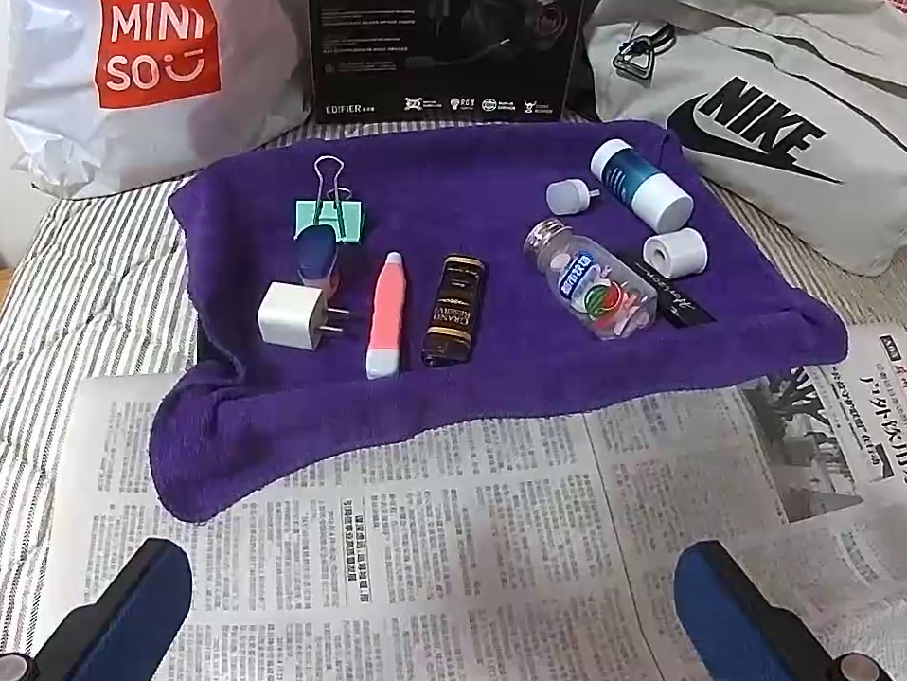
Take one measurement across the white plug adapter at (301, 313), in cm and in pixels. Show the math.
Actual size: about 3.2 cm
Edges: (295, 347), (306, 286)
Apparent size = sqrt((306 - 295)^2 + (347 - 286)^2) = 62 px
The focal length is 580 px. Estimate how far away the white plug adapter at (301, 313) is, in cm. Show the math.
Distance from the camera = focal length * actual size / apparent size = 580 * 3.2 / 62 = 29.9 cm
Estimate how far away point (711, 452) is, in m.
0.277
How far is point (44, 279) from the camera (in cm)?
33.9
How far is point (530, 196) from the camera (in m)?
0.388
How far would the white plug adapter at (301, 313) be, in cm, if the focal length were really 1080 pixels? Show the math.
Distance from the camera = focal length * actual size / apparent size = 1080 * 3.2 / 62 = 55.7 cm
